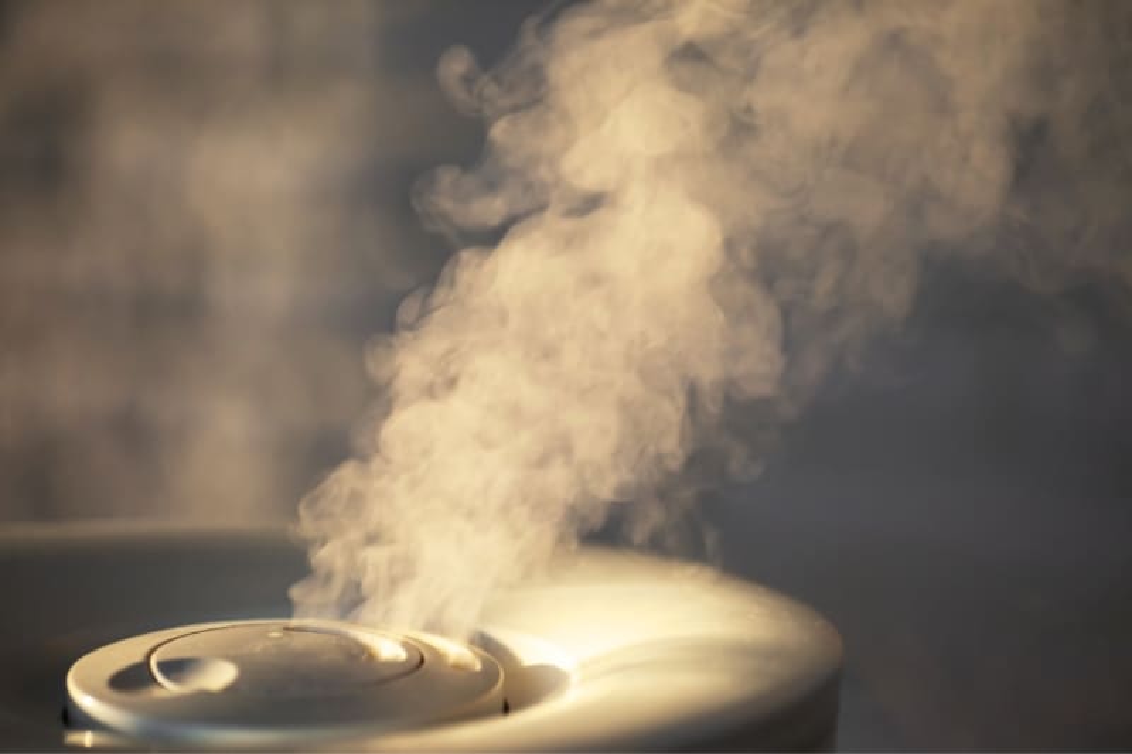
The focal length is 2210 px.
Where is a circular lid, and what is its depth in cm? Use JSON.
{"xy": [279, 685], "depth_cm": 45.4}
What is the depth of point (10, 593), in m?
0.529
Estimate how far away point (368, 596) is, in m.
0.549
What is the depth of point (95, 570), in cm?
54.7
